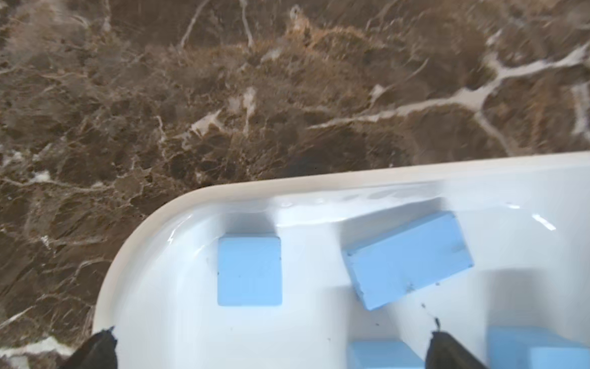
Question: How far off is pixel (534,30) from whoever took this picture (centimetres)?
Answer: 21.8 cm

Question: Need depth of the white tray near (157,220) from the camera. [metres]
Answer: 0.125 m

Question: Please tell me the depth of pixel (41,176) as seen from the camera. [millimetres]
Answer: 181 mm

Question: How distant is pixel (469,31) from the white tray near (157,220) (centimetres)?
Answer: 20.9 cm

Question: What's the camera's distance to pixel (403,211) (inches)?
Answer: 7.6 in

